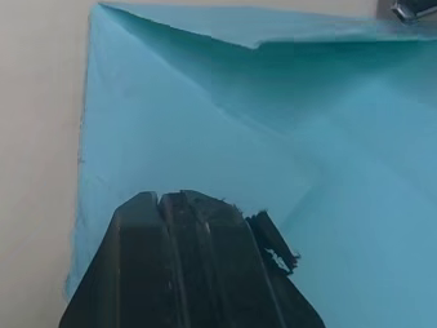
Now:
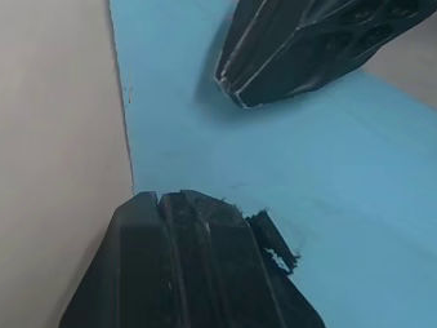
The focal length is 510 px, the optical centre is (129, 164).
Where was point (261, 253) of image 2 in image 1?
on the gripper
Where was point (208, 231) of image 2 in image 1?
on the gripper
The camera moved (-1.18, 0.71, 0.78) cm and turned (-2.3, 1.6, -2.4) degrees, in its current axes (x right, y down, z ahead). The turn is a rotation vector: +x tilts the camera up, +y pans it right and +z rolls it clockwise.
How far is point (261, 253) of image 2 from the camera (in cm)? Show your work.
Same point in image 1: it moves with the camera, so can't triangulate
Estimated depth ≈ 6.8 cm
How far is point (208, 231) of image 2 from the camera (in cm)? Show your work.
Same point in image 1: it moves with the camera, so can't triangulate
Estimated depth ≈ 7.1 cm
